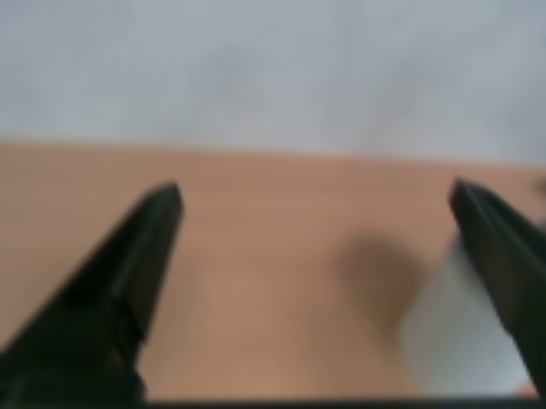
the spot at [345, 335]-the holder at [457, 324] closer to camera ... The holder at [457, 324].
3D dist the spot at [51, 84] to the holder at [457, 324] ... 806 millimeters.
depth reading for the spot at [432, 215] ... 698 millimeters.
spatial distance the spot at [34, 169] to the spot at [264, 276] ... 466 millimeters.
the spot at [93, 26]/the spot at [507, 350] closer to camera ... The spot at [507, 350].
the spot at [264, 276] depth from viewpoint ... 553 millimeters.
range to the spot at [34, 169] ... 674 millimeters.
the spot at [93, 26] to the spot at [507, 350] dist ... 786 millimeters.
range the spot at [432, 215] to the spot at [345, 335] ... 335 millimeters.
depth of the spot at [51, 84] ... 727 millimeters.
